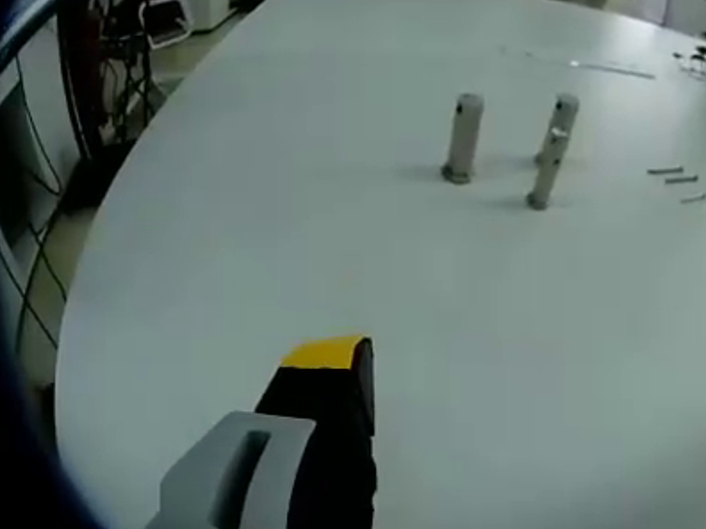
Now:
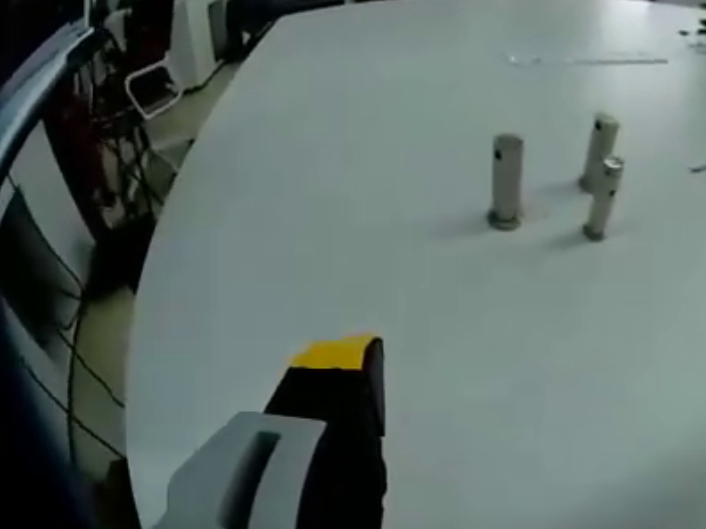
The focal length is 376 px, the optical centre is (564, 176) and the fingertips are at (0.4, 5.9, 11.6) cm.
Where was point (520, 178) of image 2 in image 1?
[477, 137]
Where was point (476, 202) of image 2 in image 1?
[434, 156]
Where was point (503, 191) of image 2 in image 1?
[459, 147]
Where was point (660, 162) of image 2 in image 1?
[624, 162]
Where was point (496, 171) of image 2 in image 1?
[455, 126]
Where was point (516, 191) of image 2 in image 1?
[471, 149]
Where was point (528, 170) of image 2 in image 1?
[486, 131]
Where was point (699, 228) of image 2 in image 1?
[643, 220]
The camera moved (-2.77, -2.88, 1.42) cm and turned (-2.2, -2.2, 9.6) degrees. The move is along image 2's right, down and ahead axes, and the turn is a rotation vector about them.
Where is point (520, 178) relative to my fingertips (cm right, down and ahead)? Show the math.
In image 1: (477, 137)
Lens distortion: small
With the camera's turn undone = (477, 137) rotated by (2.2, 2.2, -9.6) degrees = (485, 137)
Disparity in y = 137 - 178 = -41 px
Pixels from centre = 137 - 176 = -39 px
Depth = (focal length * move down - pixels from centre * move ahead) / disparity = (376 * (-2.88) - (-39) * 1.42) / (-41) = (-1082.88 - (-55.38)) / (-41) = -1027.5 / (-41) = 25.1 cm
Right of the camera = (x - centre x) * depth / focal length = (520 - 564) * 25.1 / 376 = -2.9 cm
Down from the camera = (y - centre y) * depth / focal length = (178 - 176) * 25.1 / 376 = 0.1 cm
From the fingertips = (right, down, depth) - fingertips = (-2.9, 0.1, 25.1) - (0.4, 5.9, 11.6) = (-3.3, -5.8, 13.5) cm
Between the fingers? no
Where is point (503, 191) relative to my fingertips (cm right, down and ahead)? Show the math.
In image 1: (459, 147)
Lens distortion: small
With the camera's turn undone = (459, 147) rotated by (2.2, 2.2, -9.6) degrees = (470, 149)
Disparity in y = 149 - 191 = -42 px
Pixels from centre = 149 - 176 = -27 px
Depth = (focal length * move down - pixels from centre * move ahead) / disparity = (376 * (-2.88) - (-27) * 1.42) / (-42) = (-1082.88 - (-38.34)) / (-42) = -1044.54 / (-42) = 24.9 cm
Right of the camera = (x - centre x) * depth / focal length = (503 - 564) * 24.9 / 376 = -4.0 cm
Down from the camera = (y - centre y) * depth / focal length = (191 - 176) * 24.9 / 376 = 1.0 cm
From the fingertips = (right, down, depth) - fingertips = (-4.0, 1.0, 24.9) - (0.4, 5.9, 11.6) = (-4.4, -4.9, 13.3) cm
Between the fingers? no
